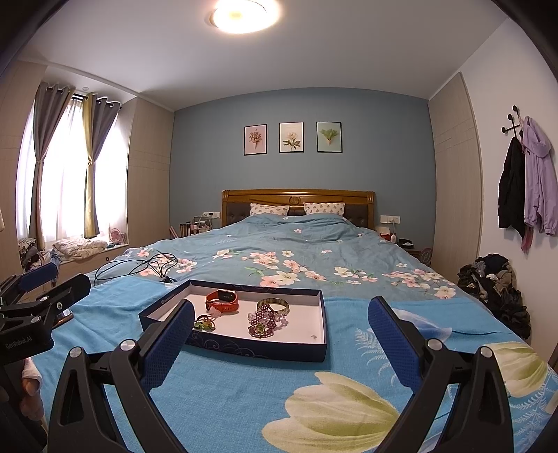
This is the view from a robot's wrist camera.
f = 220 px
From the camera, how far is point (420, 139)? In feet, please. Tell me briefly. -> 6.6 feet from the camera.
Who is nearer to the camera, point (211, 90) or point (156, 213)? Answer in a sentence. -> It looks like point (211, 90) is nearer.
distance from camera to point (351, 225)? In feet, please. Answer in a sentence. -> It's roughly 6.6 feet from the lens.
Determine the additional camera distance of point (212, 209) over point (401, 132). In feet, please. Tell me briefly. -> Looks like 2.1 feet.
